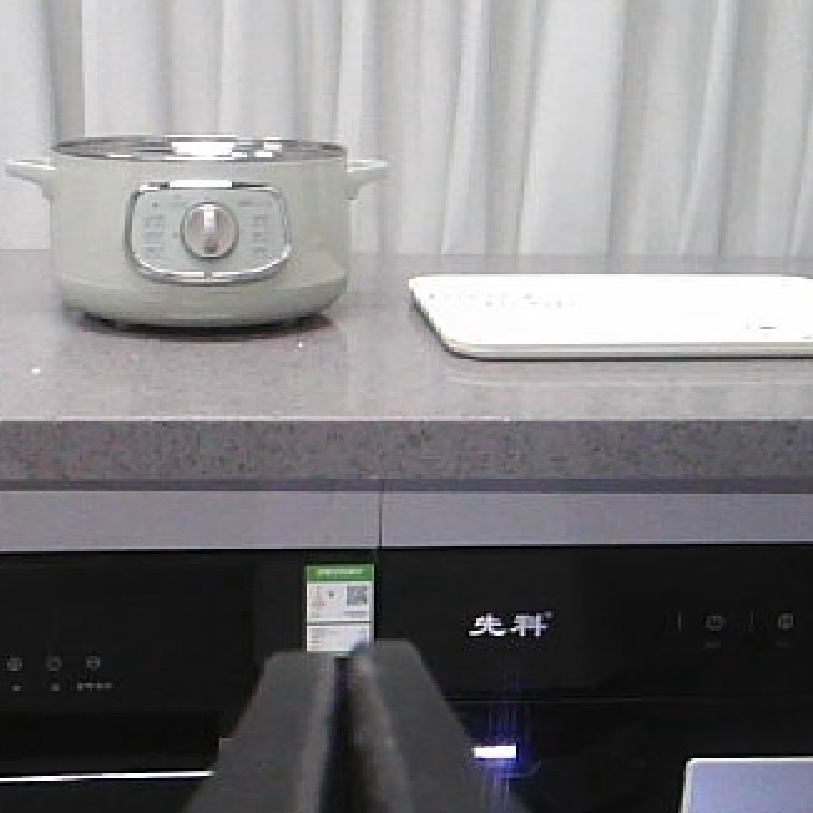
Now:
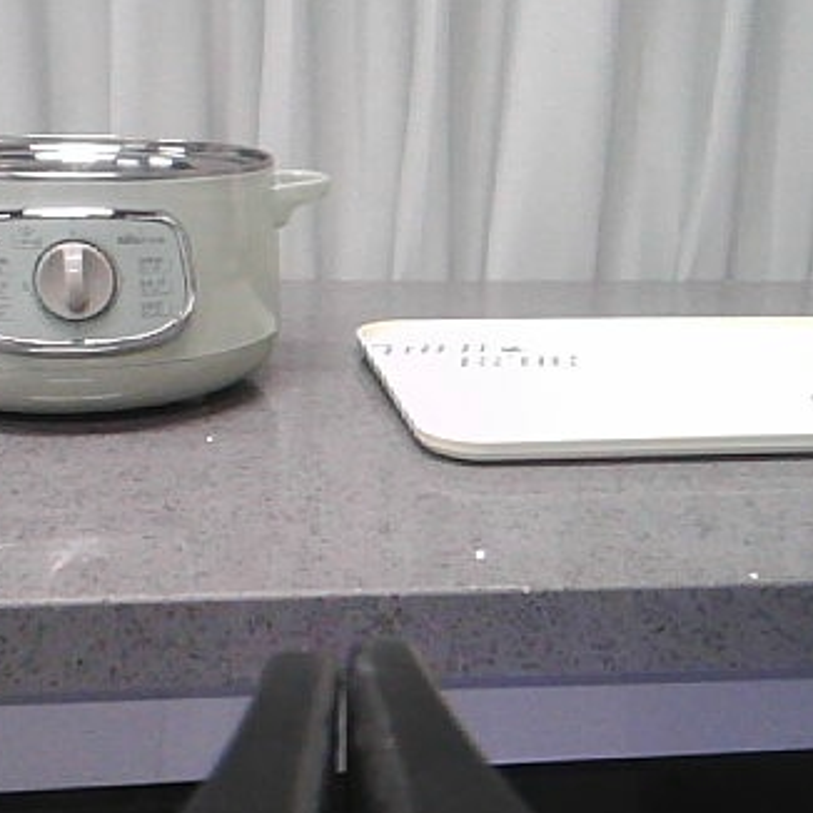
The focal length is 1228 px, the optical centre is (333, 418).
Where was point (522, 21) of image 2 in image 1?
[547, 44]
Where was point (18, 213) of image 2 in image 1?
[167, 185]
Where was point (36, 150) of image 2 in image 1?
[175, 146]
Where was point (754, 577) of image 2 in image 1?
[659, 417]
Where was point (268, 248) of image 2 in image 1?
[342, 214]
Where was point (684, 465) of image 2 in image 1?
[635, 363]
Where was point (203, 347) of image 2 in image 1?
[295, 282]
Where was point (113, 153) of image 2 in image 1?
[230, 147]
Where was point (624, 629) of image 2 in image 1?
[572, 449]
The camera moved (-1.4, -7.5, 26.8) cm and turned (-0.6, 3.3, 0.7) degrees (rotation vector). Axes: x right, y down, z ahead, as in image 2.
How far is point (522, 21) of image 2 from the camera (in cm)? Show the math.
In image 1: (547, 44)
Lens distortion: small
With the camera's turn undone = (547, 44) rotated by (0.6, -3.3, -0.7) degrees = (471, 31)
Disparity in x = 471 - 522 = -51 px
Pixels from centre = 471 - 333 = 138 px
Depth = (focal length * move right - pixels from centre * move ahead) / disparity = (1228 * (-1.4) - 138 * 26.8) / (-51) = (-1719.2 - 3698.4) / (-51) = -5417.6 / (-51) = 106.2 cm
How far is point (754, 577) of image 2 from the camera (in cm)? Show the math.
In image 1: (659, 417)
Lens distortion: small
With the camera's turn undone = (659, 417) rotated by (0.6, -3.3, -0.7) degrees = (584, 401)
Disparity in y = 401 - 577 = -176 px
Pixels from centre = 401 - 418 = -17 px
Depth = (focal length * move down - pixels from centre * move ahead) / disparity = (1228 * (-7.5) - (-17) * 26.8) / (-176) = (-9210 - (-455.6)) / (-176) = -8754.4 / (-176) = 49.7 cm
